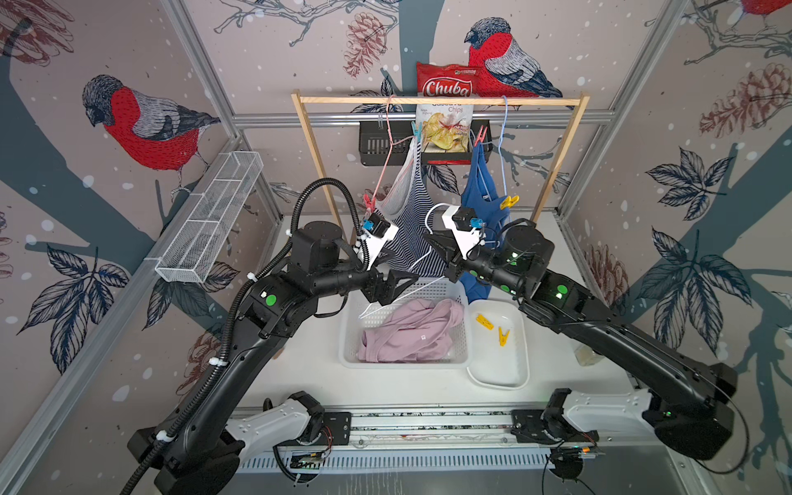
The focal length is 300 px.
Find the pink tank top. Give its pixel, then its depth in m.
(421, 328), 0.861 m
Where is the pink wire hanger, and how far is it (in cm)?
(390, 147), 69.7 cm
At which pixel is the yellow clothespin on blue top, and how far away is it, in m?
(509, 203), 0.642 m
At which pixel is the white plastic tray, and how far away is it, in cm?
(496, 328), 91.8 cm
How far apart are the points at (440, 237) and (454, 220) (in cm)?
8.7
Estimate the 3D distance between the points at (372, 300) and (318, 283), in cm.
10.2
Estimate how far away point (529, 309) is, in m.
0.468
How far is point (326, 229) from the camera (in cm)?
45.8
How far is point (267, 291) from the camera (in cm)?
42.1
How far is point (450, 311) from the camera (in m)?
0.830
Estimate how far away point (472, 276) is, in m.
0.531
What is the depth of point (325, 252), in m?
0.441
